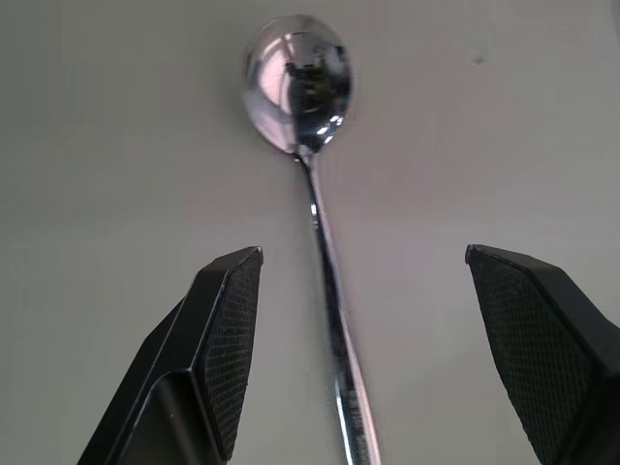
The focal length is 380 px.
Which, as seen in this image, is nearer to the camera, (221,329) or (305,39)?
(221,329)

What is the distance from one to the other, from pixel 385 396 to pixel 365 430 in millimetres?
14

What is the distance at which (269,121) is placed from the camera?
6.18 inches

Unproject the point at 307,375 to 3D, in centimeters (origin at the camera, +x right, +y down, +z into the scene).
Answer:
(0.1, 5.2, 14.1)

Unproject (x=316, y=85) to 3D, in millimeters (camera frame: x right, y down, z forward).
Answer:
(5, -61, 159)

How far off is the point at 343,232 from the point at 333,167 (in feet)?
0.091

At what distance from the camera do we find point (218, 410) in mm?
66

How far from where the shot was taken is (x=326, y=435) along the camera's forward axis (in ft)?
0.450

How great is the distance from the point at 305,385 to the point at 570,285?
0.316 feet

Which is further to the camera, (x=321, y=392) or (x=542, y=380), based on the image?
(x=321, y=392)

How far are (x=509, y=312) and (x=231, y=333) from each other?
58mm

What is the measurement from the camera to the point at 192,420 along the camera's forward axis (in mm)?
62

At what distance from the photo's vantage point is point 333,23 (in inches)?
6.54

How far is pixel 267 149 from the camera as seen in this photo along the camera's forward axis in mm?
157

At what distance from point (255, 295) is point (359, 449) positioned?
82 millimetres

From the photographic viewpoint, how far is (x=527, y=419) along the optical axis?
2.88 inches

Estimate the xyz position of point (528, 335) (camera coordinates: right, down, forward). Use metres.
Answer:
(0.043, 0.020, 0.073)

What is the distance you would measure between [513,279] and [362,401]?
85mm

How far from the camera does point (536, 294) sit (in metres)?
0.071

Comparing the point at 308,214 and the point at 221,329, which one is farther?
the point at 308,214

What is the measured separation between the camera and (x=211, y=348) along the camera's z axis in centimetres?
6.4
